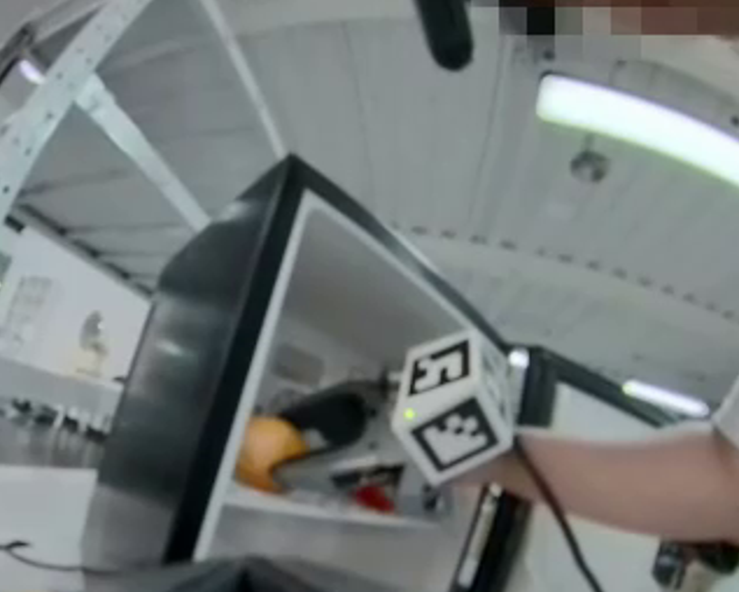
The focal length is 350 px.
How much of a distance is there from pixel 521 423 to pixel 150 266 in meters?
1.06

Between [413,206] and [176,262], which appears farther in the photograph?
[413,206]

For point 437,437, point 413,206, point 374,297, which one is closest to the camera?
point 437,437

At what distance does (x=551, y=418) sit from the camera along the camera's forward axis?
451mm

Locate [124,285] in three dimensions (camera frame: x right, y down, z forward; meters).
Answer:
(-0.870, -0.080, 1.087)

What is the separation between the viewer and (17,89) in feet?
2.07

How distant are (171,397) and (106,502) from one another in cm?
19.2

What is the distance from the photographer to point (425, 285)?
0.36 meters

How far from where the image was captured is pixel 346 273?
0.36m

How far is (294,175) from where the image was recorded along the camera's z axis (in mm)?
260

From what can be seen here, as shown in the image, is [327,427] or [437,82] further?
[437,82]

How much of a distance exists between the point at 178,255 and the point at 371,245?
267 millimetres

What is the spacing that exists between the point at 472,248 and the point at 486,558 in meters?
2.83

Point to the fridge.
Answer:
[327,292]

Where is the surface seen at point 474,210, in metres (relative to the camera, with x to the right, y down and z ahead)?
(0.764, -0.618, 2.721)

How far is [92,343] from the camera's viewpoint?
10.190 ft

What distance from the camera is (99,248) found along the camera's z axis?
0.90 m

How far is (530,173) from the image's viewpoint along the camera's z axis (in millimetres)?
2293
